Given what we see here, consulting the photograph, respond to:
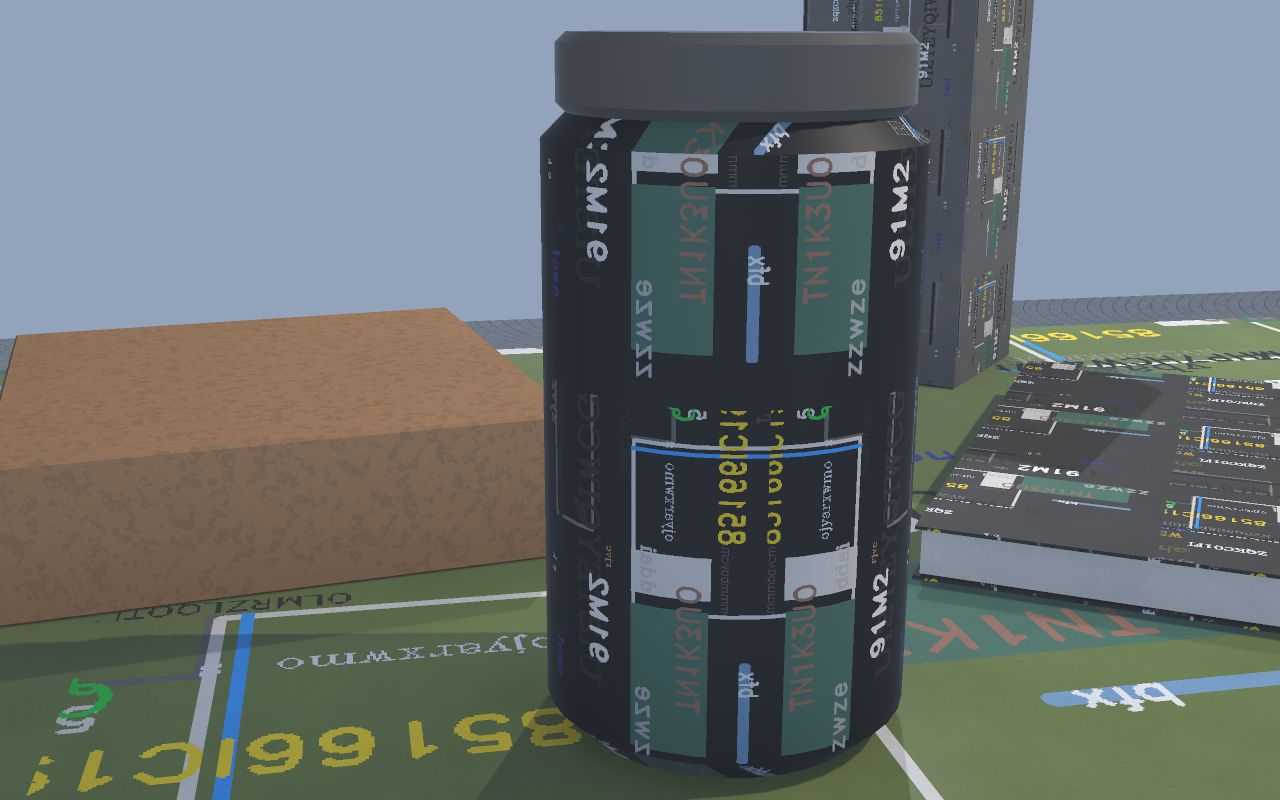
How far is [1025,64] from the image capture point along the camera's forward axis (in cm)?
59.5

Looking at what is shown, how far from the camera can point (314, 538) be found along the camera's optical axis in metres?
0.366

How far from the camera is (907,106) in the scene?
0.850 ft

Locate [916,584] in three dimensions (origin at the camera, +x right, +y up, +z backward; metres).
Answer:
(0.073, -0.049, -0.373)

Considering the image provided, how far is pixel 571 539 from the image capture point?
27.6 centimetres

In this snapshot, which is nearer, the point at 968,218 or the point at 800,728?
the point at 800,728

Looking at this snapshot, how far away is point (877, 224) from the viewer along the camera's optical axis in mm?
252

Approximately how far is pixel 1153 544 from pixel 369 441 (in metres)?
0.202

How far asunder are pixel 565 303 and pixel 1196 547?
189 mm

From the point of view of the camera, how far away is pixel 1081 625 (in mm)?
348

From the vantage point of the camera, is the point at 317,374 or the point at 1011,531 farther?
the point at 317,374

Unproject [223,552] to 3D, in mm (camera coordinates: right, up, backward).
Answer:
(-105, -39, -359)

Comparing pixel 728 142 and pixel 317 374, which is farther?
pixel 317 374

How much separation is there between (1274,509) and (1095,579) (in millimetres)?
65

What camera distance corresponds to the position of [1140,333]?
0.679 metres

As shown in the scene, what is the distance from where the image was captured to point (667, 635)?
0.870ft

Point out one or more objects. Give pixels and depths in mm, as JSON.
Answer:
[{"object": "box", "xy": [260, 460], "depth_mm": 356}]

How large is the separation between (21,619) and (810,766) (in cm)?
19.6
